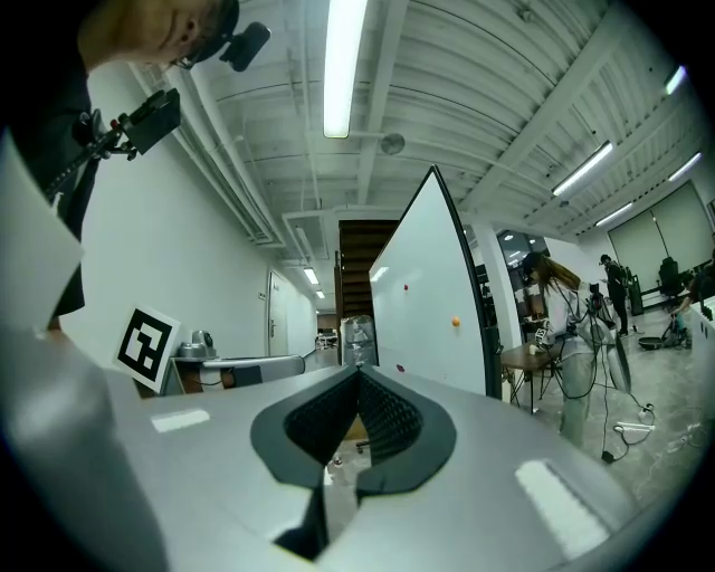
Prompt: In three-dimensional space, how far apart are the whiteboard @ <430, 313> and the spot at <310, 229>?
Options: 0.7 m | 1.3 m | 0.4 m | 2.5 m
Response: 2.5 m

Prompt: In three-dimensional space, how far apart are the spot at <498, 308> and the spot at <379, 322>?
Options: 3.1 m | 2.0 m
Response: 2.0 m

Prompt: In three-dimensional space, how far apart are the spot at <499, 306> and the spot at <320, 254>?
Options: 3.4 m | 7.3 m
Response: 3.4 m

Prompt: In three-dimensional space, how far apart are the spot at <340, 132> and the spot at <390, 293>?
Options: 0.7 m | 1.2 m
Response: 1.2 m

Prompt: Let me know the depth of the spot at <310, 229>.
Options: 4.0 m | 9.2 m | 6.0 m | 2.6 m
Response: 2.6 m

Prompt: distance from camera to the spot at <379, 322>?
Options: 0.9 m | 1.4 m
Response: 1.4 m

